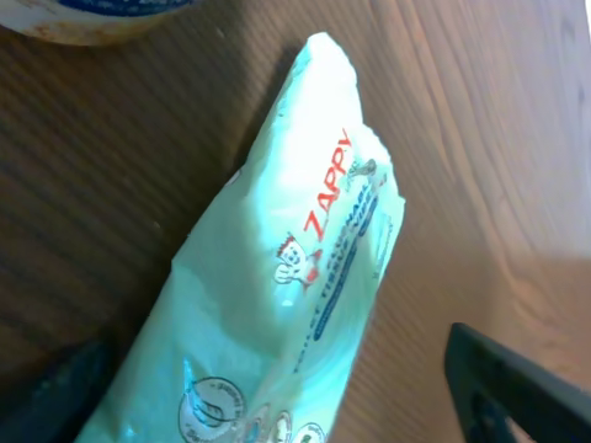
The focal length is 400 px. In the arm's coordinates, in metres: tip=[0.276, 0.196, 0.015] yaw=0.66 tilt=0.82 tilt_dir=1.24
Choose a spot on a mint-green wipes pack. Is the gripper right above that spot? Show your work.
Mint-green wipes pack: pixel (293, 271)
Where the gripper would land: (264, 366)
Offset right in the image ≈ 0.008 m
Offset up in the image ≈ 0.022 m
Image right, in the arm's axes = (cos(yaw), sin(yaw)) = (cos(0.66), sin(0.66)) = (0.790, 0.613)
Image up, in the arm's axes = (-sin(yaw), cos(yaw)) = (-0.613, 0.790)
Move = offset right · image right + offset up · image up = 0.008 · (0.790, 0.613) + 0.022 · (-0.613, 0.790) = (-0.007, 0.022) m
New position = tip + move = (0.276, 0.196) + (-0.007, 0.022) = (0.269, 0.218) m
Length of the move = √((-0.007)² + 0.022²) = 0.023 m
Lined up (within 0.02 m)? 0.023 ≥ 0.02, so no
